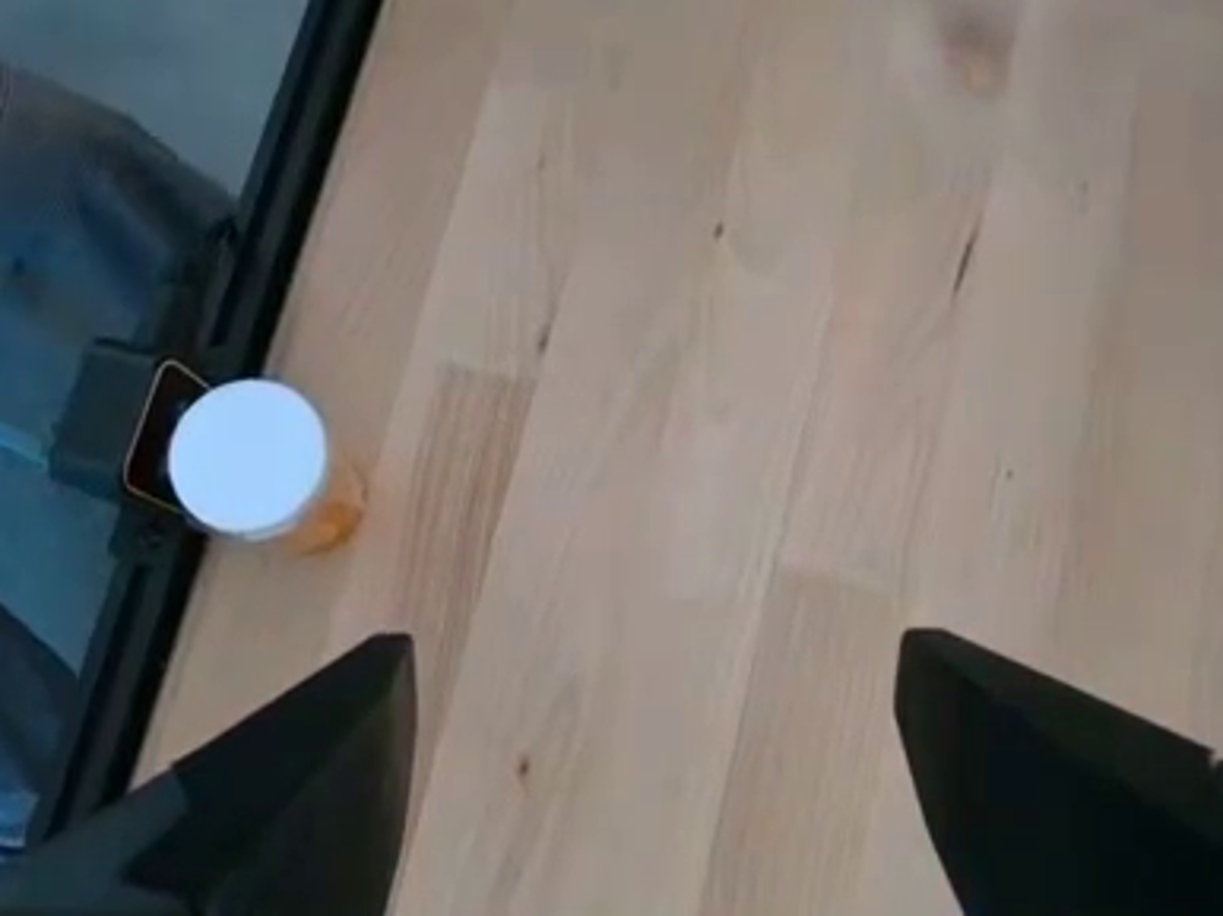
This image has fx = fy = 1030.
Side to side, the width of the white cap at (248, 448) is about 46 mm.
